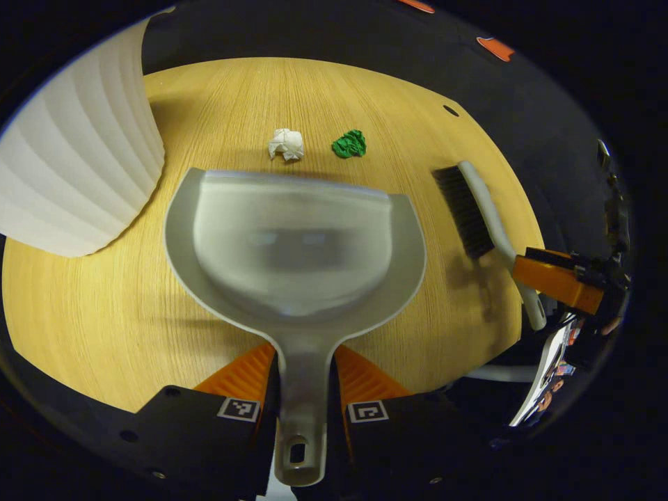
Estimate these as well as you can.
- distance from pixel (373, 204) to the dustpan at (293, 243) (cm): 8.1
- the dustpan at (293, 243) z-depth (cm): 16.6
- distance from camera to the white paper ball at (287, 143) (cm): 17.9
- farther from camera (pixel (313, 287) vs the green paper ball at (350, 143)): green paper ball at (350, 143)
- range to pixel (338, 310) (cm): 15.8
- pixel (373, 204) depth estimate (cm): 19.2
